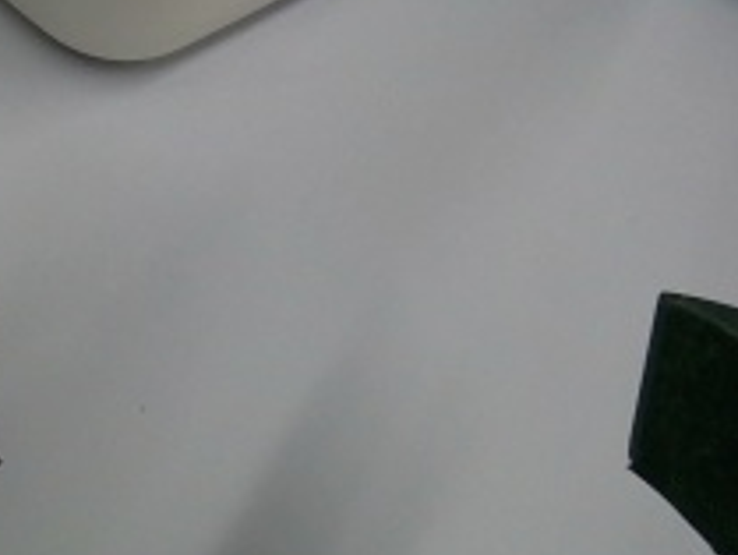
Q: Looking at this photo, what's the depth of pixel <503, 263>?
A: Along the camera's viewing axis, pixel <503, 263> is 24.0 cm out.
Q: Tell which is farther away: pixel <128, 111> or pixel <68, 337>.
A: Of pixel <128, 111> and pixel <68, 337>, the more remote from the camera is pixel <128, 111>.
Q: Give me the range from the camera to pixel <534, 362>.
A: From the lens, pixel <534, 362> is about 22.4 cm away.
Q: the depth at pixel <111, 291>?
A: Along the camera's viewing axis, pixel <111, 291> is 19.0 cm out.
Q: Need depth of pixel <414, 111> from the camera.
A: The distance from the camera to pixel <414, 111> is 26.4 cm.
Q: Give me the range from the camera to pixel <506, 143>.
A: In camera coordinates, pixel <506, 143> has a depth of 27.1 cm.
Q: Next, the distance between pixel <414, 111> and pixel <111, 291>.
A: The segment joining pixel <414, 111> and pixel <111, 291> has a length of 12.5 cm.
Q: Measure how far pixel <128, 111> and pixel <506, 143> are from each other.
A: In the real scene, pixel <128, 111> and pixel <506, 143> are separated by 12.7 cm, point to point.
